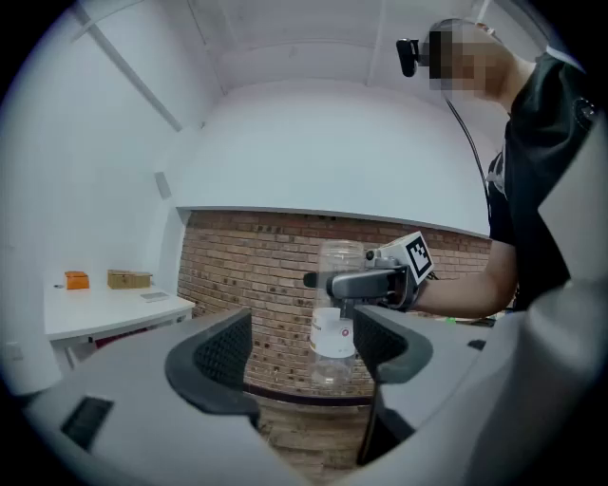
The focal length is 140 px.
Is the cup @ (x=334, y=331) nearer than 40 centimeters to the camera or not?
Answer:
yes
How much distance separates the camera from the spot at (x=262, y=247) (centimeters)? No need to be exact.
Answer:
approximately 98 centimeters
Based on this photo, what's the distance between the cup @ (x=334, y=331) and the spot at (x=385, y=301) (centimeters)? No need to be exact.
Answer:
approximately 8 centimeters
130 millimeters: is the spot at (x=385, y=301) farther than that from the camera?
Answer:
yes
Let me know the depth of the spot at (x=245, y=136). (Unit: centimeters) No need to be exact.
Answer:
approximately 97 centimeters
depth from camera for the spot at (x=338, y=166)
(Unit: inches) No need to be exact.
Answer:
approximately 34 inches
